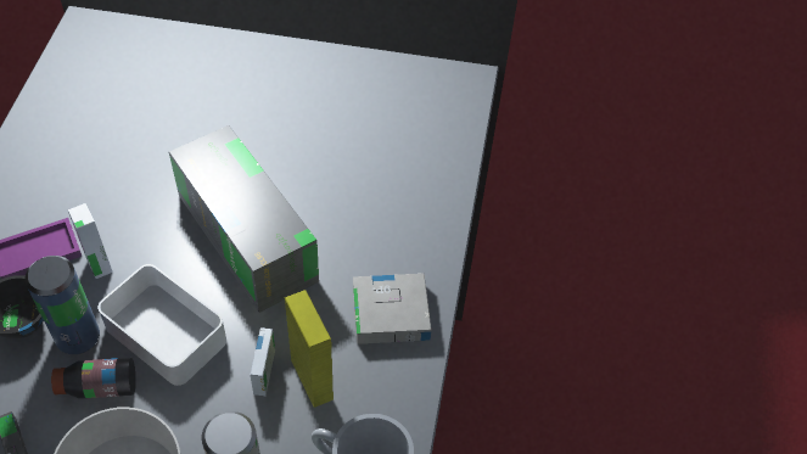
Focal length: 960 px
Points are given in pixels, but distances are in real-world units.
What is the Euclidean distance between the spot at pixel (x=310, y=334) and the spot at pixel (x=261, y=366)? ~4.2 in
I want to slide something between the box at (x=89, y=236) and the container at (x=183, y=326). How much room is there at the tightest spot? ~1.9 in
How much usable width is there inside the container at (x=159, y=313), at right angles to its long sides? ~3.2 in
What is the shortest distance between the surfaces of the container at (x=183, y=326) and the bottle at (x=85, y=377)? ~0.5 in
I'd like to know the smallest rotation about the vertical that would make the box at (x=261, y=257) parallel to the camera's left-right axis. ~56 degrees
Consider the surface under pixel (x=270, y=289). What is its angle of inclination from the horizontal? ~90 degrees
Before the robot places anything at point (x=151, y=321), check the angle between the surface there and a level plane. ~0 degrees
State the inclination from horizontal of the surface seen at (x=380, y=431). ~87 degrees
